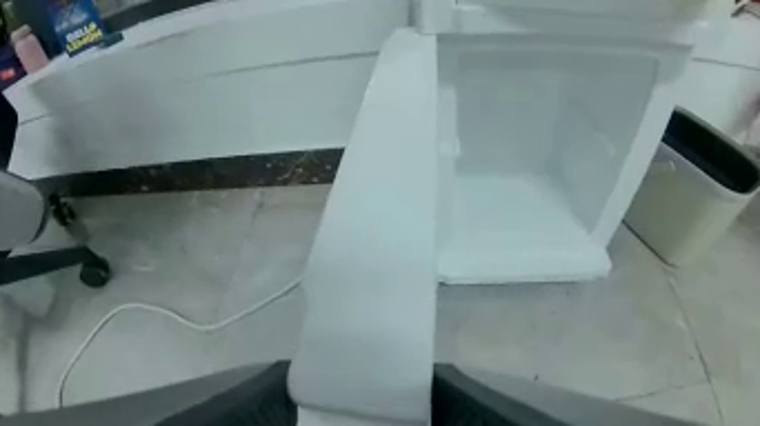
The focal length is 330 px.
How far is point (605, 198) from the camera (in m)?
0.414
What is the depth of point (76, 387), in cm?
47.3
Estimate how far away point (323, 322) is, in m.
0.105
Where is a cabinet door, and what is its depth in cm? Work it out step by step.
Location: (378, 220)
Opposite edges: (320, 218), (437, 231)
Span in the image = sqrt((437 - 320)^2 + (231 - 218)^2) = 118 px
True span: about 4.4 cm
Depth = focal length * true span / span in the image = 330 * 4.4 / 118 = 12.3 cm
